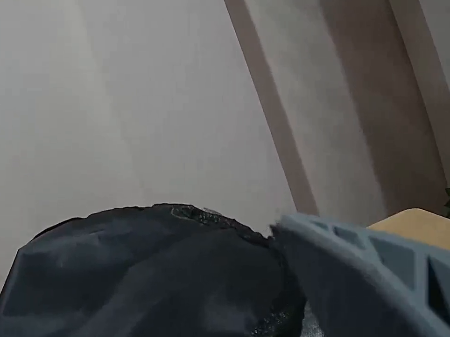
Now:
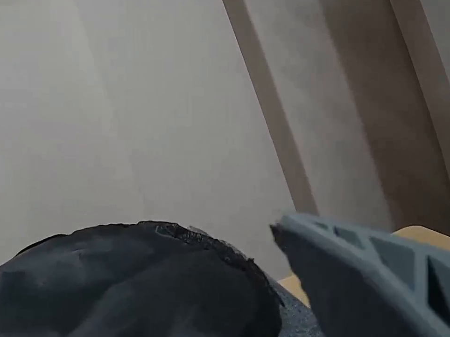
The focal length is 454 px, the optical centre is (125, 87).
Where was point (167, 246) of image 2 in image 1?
[185, 227]
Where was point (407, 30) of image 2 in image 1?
[401, 19]
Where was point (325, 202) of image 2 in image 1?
[320, 188]
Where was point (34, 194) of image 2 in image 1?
[33, 182]
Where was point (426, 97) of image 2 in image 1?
[420, 84]
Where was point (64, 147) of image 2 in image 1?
[62, 135]
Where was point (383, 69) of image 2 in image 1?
[378, 56]
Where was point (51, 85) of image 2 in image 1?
[49, 74]
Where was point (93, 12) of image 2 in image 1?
[91, 1]
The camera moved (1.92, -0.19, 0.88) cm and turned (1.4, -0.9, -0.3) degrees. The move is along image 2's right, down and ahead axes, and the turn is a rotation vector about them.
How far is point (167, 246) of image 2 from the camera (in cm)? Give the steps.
Same point in image 1: (185, 227)
Lens distortion: small
With the camera's turn undone = (185, 227) rotated by (-1.4, 0.9, 0.3) degrees = (192, 240)
Parallax in x = 192 − 167 = 25 px
Pixels from centre = 192 − 125 = 67 px
Depth = (focal length × move right − pixels from centre × move ahead) / parallax = (454 × 1.92 − 67 × 0.88) / 25 = (871.68 − 58.96) / 25 = 812.72 / 25 = 32.5 cm
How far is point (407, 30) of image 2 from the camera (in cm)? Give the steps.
Same point in image 1: (401, 19)
Lens distortion: too large to triangulate
Depth ≈ 183.7 cm
